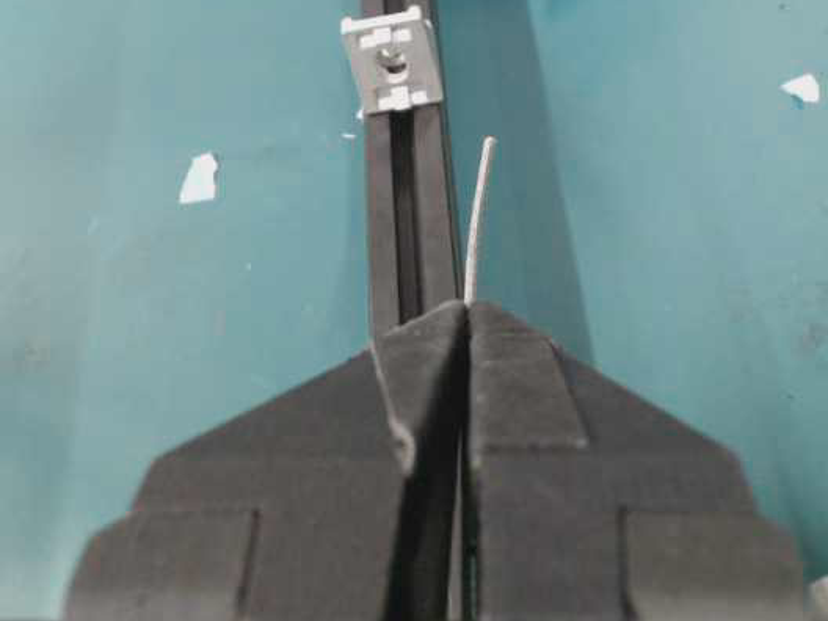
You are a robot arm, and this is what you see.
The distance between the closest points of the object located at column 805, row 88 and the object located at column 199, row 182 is 16.8 centimeters.
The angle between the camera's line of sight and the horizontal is 53°.
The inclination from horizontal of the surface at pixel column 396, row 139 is 46°.
